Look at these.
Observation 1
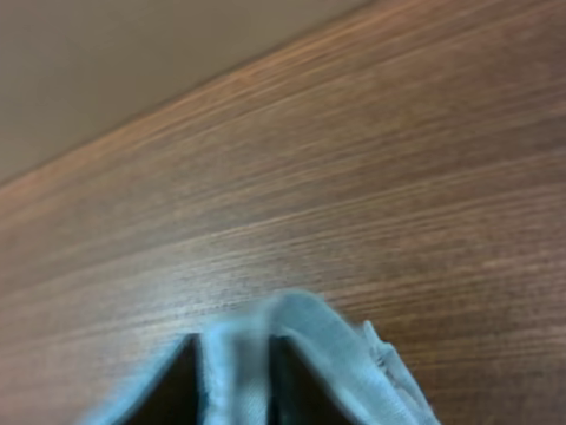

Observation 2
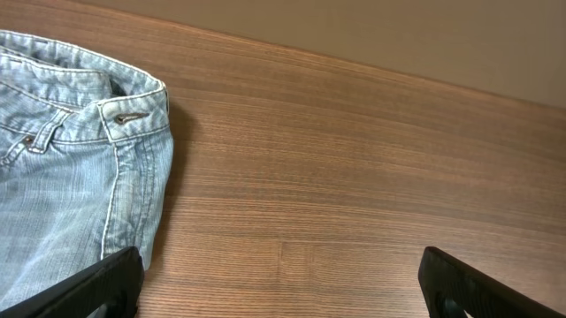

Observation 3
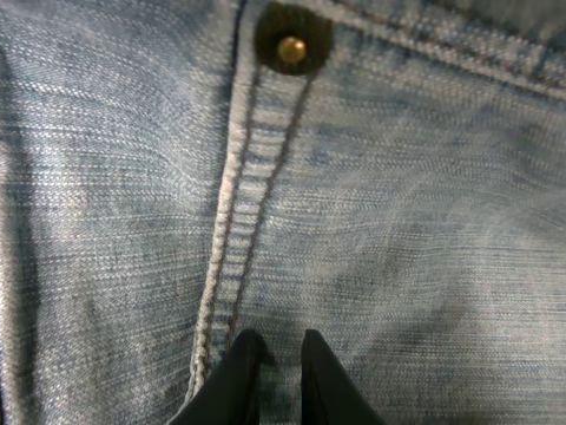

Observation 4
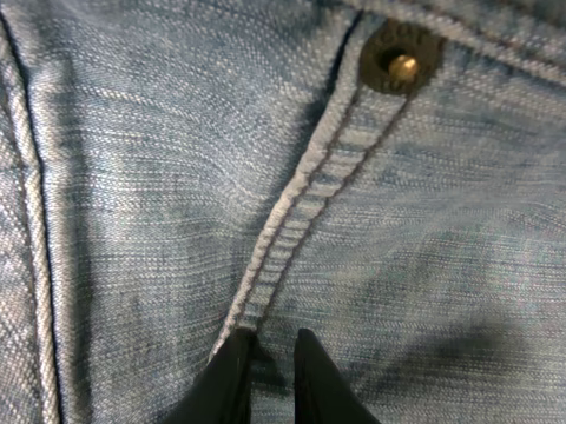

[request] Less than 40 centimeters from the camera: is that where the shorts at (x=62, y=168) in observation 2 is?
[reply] Yes.
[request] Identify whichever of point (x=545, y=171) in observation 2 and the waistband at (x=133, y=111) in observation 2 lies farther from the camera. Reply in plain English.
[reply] Looks like point (x=545, y=171) in observation 2.
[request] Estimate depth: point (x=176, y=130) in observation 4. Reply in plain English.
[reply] 11.8 centimeters, roughly.
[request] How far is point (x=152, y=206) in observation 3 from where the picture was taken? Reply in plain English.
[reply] 11.0 centimeters.
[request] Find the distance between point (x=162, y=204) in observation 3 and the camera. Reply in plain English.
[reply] About 11.0 centimeters from the camera.
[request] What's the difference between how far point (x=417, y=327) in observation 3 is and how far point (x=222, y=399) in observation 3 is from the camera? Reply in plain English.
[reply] Estimated 7.2 centimeters.
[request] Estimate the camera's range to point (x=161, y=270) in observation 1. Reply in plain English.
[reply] 22.0 centimeters from the camera.
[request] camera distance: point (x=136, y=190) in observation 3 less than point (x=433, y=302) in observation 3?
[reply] Yes.
